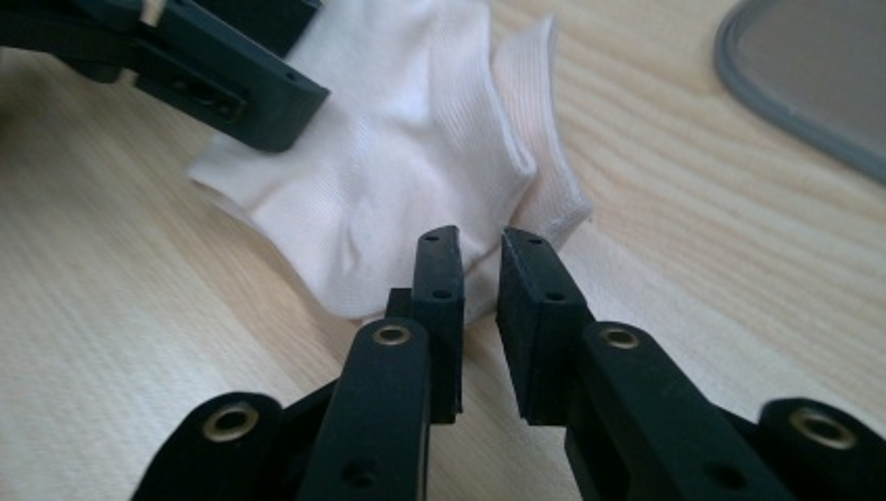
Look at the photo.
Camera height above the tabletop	4.7 in
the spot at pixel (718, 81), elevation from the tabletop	0.0 in
